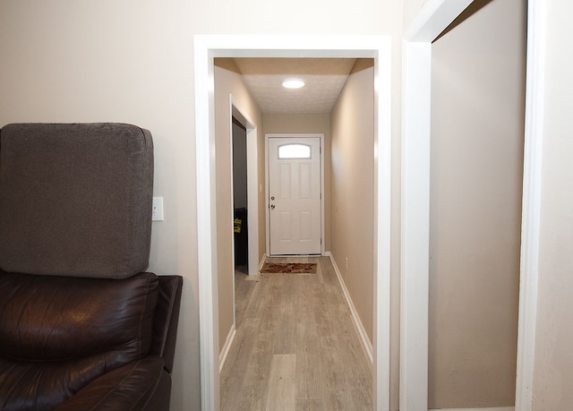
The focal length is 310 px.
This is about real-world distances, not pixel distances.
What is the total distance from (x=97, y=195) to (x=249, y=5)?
1164 mm

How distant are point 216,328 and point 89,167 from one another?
103cm

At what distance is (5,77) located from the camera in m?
1.61

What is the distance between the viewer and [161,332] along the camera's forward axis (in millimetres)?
1420

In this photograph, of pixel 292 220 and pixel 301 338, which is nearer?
pixel 301 338

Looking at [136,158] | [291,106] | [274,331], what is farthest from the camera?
[291,106]

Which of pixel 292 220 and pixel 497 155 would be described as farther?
pixel 292 220

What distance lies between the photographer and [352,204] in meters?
3.27

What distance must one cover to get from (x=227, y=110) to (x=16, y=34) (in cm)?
144

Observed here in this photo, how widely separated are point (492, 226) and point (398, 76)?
98 cm

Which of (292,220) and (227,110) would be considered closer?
(227,110)

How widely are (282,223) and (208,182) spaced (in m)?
4.14

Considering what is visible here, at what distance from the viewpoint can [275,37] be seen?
61.5 inches

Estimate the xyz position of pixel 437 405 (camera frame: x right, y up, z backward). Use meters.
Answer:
(0.86, -1.14, -1.80)

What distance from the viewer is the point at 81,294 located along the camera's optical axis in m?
1.32

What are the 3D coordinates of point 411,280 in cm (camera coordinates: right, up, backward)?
(63, -38, -159)

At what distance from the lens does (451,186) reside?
5.66ft

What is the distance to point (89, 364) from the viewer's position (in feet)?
4.08

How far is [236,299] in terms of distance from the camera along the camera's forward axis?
3.71 metres

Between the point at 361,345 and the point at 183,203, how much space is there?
192 centimetres

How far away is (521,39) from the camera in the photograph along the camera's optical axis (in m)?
1.73

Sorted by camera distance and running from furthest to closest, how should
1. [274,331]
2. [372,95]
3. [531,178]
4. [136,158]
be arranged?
[274,331] → [372,95] → [136,158] → [531,178]

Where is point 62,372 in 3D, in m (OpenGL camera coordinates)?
(-0.87, -0.65, -1.22)
